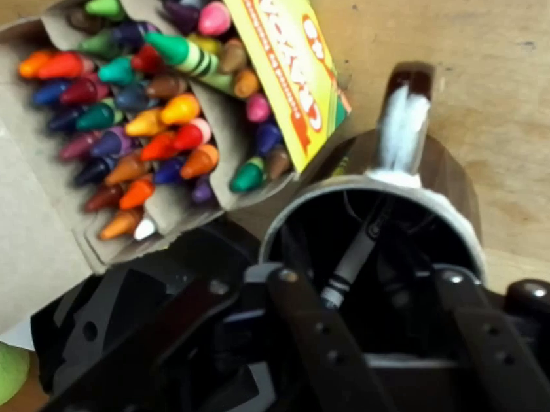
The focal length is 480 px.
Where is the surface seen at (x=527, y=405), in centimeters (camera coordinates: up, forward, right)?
(-3.1, 7.7, 3.9)

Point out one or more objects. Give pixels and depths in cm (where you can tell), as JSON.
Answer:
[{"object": "open crayon box", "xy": [288, 59], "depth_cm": 16.9}, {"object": "grey-looking crayon", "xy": [353, 258]}]

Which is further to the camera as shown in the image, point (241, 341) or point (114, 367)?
point (241, 341)

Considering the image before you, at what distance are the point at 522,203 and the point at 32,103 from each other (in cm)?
20.0

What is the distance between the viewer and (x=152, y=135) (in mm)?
145

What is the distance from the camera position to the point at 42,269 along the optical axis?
134 mm

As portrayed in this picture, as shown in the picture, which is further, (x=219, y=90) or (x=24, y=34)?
(x=219, y=90)

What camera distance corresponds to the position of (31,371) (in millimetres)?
388

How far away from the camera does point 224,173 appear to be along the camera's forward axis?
0.150 meters

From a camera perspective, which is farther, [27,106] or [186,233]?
[186,233]

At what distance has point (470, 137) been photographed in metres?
0.215

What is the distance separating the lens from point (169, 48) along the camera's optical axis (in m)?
0.126

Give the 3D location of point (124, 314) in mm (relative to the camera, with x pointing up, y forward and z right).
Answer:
(-54, 236, -75)

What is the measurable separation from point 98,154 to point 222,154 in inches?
1.47

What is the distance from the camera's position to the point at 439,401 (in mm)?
89

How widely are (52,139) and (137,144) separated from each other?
25 millimetres

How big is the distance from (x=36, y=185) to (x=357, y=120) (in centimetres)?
14.5

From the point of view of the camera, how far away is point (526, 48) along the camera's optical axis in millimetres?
194
